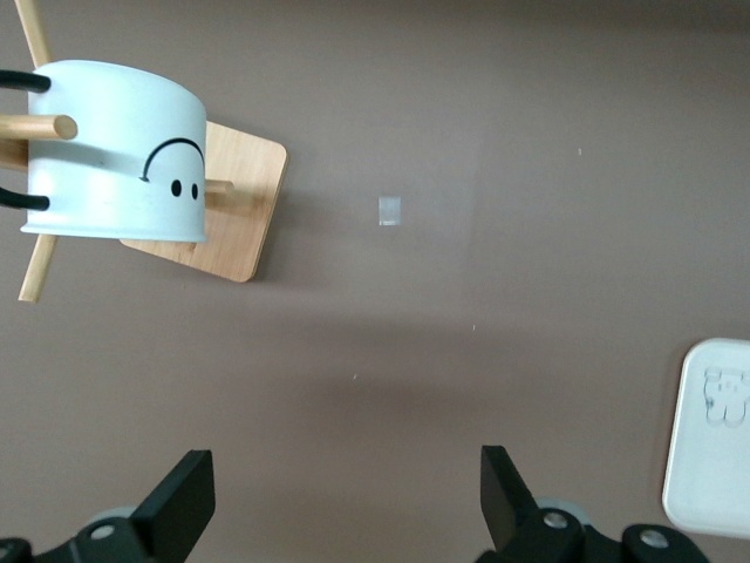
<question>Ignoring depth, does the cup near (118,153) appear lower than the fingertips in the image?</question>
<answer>no</answer>
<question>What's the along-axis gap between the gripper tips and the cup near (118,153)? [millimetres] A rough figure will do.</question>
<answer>72 mm</answer>
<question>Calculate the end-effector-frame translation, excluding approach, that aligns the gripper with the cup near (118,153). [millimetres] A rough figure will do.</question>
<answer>left by 120 mm; up by 123 mm</answer>
